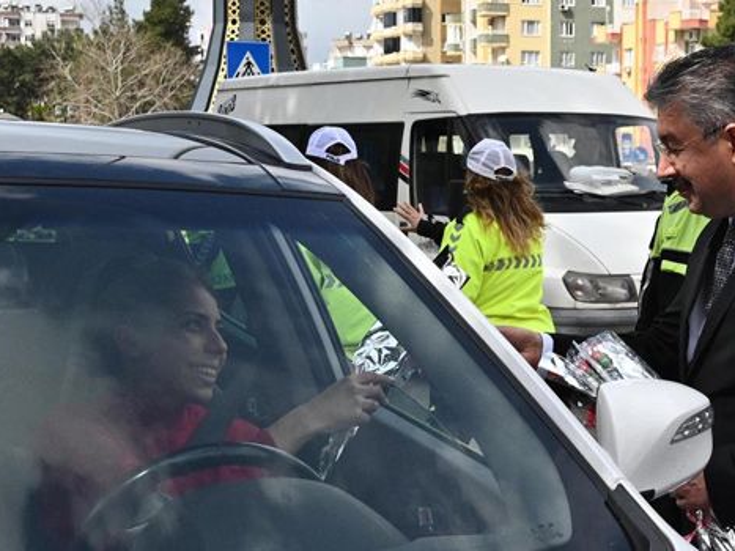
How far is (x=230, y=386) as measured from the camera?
6.98 feet

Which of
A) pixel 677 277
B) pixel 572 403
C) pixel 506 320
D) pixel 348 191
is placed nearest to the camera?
pixel 348 191

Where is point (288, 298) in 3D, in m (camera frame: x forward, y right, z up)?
(2.48, -0.14, -0.04)

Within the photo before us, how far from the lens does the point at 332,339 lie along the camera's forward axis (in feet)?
8.35

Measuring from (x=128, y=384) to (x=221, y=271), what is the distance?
0.32 m

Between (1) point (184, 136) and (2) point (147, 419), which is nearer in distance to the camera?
(2) point (147, 419)

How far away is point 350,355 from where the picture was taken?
2491mm

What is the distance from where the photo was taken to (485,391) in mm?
2169

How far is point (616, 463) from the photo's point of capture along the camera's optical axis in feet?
7.15

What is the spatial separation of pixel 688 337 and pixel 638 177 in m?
7.49

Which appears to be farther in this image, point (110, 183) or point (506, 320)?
point (506, 320)

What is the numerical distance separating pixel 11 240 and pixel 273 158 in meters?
0.57

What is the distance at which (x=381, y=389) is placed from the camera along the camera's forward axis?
2.29 meters

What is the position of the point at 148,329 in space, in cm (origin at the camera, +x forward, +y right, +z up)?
(210, -32, -8)

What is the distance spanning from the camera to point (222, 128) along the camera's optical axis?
2735 mm

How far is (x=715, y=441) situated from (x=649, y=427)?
1.82ft

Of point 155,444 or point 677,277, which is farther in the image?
point 677,277

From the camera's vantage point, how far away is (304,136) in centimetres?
1166

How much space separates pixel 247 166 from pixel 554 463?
2.48ft

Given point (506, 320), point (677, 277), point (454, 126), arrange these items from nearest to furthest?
1. point (677, 277)
2. point (506, 320)
3. point (454, 126)

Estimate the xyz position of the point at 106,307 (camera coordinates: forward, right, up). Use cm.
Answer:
(208, -38, -5)

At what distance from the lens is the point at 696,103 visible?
2609 millimetres

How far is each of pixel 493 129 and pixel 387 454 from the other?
7971 mm
